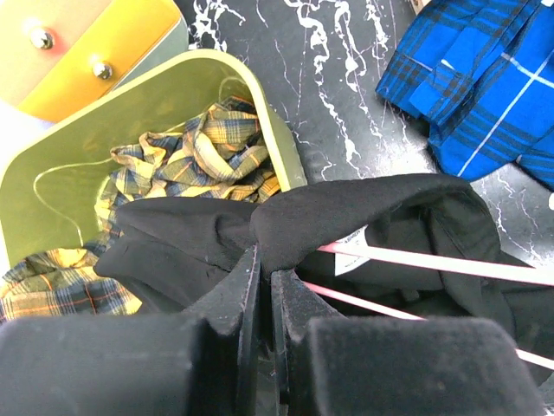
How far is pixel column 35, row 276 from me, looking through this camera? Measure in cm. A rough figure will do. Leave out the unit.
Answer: 43
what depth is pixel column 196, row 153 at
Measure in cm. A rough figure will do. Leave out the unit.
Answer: 39
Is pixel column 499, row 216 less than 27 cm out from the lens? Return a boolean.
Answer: False
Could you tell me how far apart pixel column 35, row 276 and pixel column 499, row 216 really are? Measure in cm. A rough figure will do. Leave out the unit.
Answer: 56
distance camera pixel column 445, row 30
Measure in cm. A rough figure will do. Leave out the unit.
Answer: 34
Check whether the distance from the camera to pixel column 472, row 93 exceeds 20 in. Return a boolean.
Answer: False
